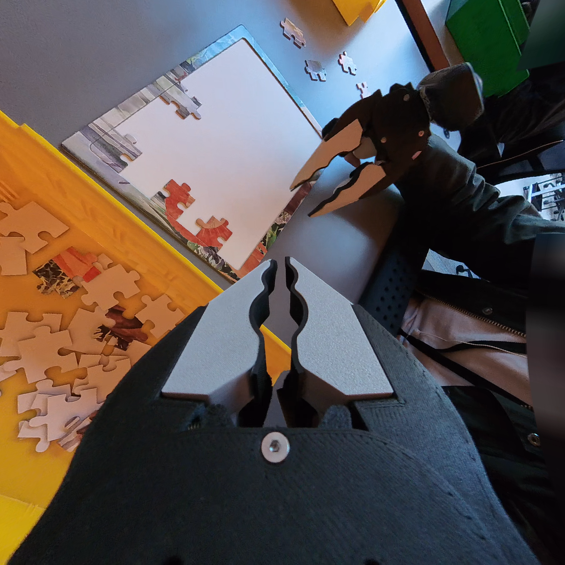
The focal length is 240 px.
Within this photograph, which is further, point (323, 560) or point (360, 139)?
point (360, 139)

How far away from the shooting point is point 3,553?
0.149 metres

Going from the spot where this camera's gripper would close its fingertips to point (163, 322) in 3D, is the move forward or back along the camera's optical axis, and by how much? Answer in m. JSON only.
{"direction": "forward", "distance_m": 0.088}

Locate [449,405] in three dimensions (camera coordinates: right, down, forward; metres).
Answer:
(0.043, 0.032, 0.061)

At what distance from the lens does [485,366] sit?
34.6 cm

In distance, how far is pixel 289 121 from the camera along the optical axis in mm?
358

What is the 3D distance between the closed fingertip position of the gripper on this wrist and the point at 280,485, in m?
0.120

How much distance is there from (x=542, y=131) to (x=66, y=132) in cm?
143.4

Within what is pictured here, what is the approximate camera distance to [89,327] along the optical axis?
0.690 ft

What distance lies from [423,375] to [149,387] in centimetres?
7.8

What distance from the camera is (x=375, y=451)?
0.049 m

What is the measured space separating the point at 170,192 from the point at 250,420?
0.273 meters

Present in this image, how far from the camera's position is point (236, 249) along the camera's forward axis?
29.4 cm

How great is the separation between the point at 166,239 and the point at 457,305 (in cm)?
47.6

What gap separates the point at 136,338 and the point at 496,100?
4.284ft

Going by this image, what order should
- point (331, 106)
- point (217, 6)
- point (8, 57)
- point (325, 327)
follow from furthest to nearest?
point (331, 106), point (217, 6), point (8, 57), point (325, 327)

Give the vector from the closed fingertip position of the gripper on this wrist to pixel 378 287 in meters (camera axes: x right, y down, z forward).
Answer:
(0.164, 0.023, 0.249)

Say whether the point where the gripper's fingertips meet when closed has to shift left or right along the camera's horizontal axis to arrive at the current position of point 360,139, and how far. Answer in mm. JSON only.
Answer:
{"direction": "right", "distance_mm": 90}

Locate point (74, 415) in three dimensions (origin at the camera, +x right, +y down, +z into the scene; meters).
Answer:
(-0.173, 0.110, 0.197)

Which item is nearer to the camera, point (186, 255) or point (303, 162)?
point (186, 255)

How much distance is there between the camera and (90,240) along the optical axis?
0.712ft

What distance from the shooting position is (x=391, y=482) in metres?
0.045

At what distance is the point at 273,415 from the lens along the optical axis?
298 millimetres

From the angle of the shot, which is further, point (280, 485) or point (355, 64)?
point (355, 64)

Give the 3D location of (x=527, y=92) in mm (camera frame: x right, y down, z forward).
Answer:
(836, -648, 809)

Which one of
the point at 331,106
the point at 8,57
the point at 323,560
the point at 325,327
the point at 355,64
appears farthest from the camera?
the point at 355,64

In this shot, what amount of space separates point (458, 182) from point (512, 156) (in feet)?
3.270
